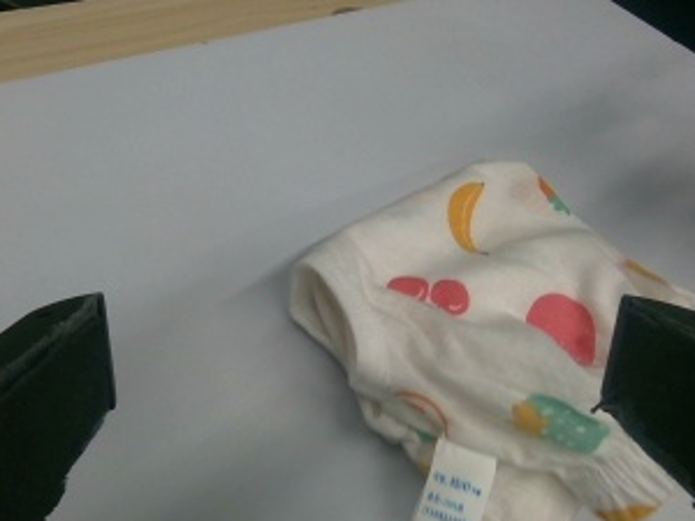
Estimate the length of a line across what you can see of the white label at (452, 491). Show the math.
Actual size ≈ 1.9 cm
Opposite edges: (426, 483), (484, 501)
Apparent size = √((484 − 426)² + (501 − 483)²) = 61 px
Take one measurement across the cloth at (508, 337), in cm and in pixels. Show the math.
Actual size ≈ 13.4 cm
Opposite edges: (383, 210), (665, 497)
Apparent size = √((665 − 383)² + (497 − 210)²) = 402 px
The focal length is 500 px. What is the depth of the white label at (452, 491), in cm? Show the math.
Distance = focal length × actual size / apparent size = 500 × 1.9 / 61 = 15.6 cm
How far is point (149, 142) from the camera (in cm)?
23.6
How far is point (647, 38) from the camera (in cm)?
42.7
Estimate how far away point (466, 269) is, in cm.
19.8
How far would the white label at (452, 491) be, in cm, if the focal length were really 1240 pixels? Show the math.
Distance = focal length × actual size / apparent size = 1240 × 1.9 / 61 = 38.6 cm
